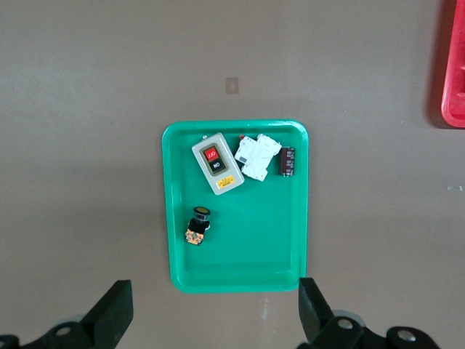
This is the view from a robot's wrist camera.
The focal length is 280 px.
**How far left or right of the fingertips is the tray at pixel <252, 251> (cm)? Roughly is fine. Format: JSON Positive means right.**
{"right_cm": 5}

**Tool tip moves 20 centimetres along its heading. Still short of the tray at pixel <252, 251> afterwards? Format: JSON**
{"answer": true}

